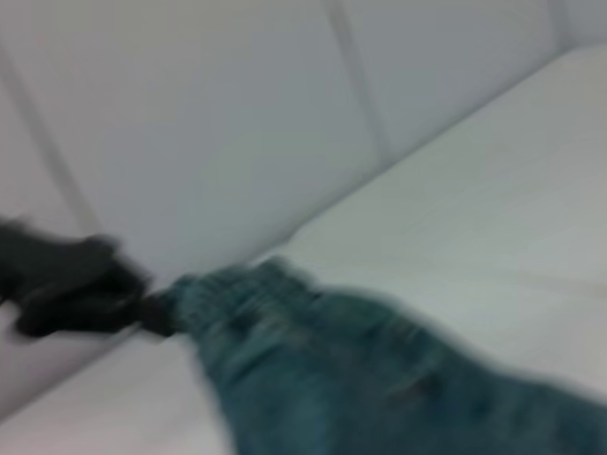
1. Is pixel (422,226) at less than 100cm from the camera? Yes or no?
Yes.
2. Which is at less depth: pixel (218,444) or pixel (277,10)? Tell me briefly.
The nearer one is pixel (218,444).
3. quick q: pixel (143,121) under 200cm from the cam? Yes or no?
Yes.
